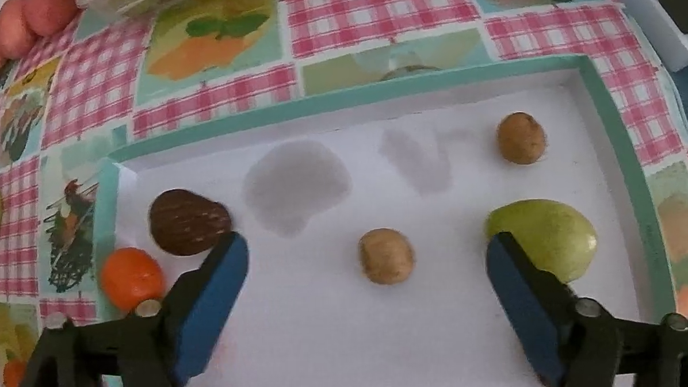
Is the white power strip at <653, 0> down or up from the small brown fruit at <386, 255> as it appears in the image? up
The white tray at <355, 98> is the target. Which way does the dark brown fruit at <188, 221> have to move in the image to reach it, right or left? right
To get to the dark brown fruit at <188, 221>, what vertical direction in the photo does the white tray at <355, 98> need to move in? down
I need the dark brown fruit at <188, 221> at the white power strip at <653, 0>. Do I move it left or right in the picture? right
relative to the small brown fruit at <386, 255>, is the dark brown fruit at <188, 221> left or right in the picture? left
